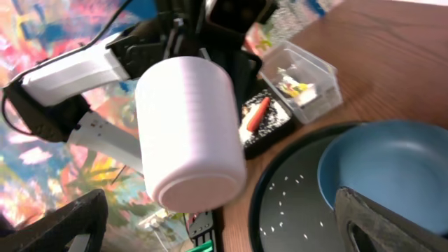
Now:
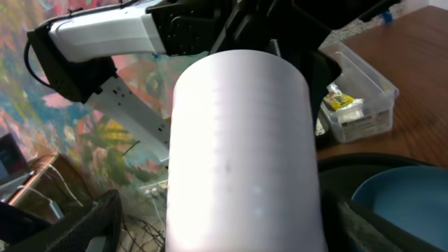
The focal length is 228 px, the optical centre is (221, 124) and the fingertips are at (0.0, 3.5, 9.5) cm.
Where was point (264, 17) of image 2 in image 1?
[193, 34]
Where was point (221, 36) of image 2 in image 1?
[166, 54]
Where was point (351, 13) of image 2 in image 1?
[248, 20]
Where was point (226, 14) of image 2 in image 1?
[168, 37]
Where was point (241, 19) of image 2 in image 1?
[176, 38]
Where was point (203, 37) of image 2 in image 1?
[156, 58]
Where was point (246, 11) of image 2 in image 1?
[179, 32]
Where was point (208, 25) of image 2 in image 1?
[158, 48]
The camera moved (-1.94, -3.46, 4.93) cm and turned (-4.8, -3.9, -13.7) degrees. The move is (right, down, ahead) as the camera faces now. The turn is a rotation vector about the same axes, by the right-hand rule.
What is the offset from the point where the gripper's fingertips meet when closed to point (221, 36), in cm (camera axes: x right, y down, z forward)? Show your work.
Match in image 1: (166, 54)
Lens distortion: small
Without the rotation = (166, 54) rotated by (4.8, 3.9, 13.7) degrees = (201, 24)
Shift in x = 201 - 221 = -20 px
Pixels from centre = 201 - 221 = -20 px
Depth = (focal length · move right - pixels from centre · move ahead) / shift = (228 · (-1.94) - (-20) · 4.93) / (-20) = (-442.32 - (-98.6)) / (-20) = -343.72 / (-20) = 17.2 cm
Right of the camera = (x - centre x) · depth / focal length = (221 - 221) · 17.2 / 228 = 0.0 cm
Down from the camera = (y - centre y) · depth / focal length = (36 - 124) · 17.2 / 228 = -6.6 cm
From the fingertips = (right, down, depth) - fingertips = (0.0, -6.6, 17.2) - (0.0, 3.5, 9.5) = (0.0, -10.1, 7.7) cm
Between the fingers? no
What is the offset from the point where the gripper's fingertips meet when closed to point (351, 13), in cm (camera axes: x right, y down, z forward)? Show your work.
Match in image 1: (248, 20)
Lens distortion: small
Without the rotation = (248, 20) rotated by (4.8, 3.9, 13.7) degrees = (293, 6)
Shift in x = 293 - 351 = -58 px
Pixels from centre = 293 - 221 = 72 px
Depth = (focal length · move right - pixels from centre · move ahead) / shift = (228 · (-1.94) - 72 · 4.93) / (-58) = (-442.32 - 354.96) / (-58) = -797.28 / (-58) = 13.7 cm
Right of the camera ≈ 7.9 cm
Down from the camera ≈ -6.8 cm
From the fingertips = (right, down, depth) - fingertips = (7.9, -6.8, 13.7) - (0.0, 3.5, 9.5) = (7.9, -10.3, 4.2) cm
Between the fingers? no
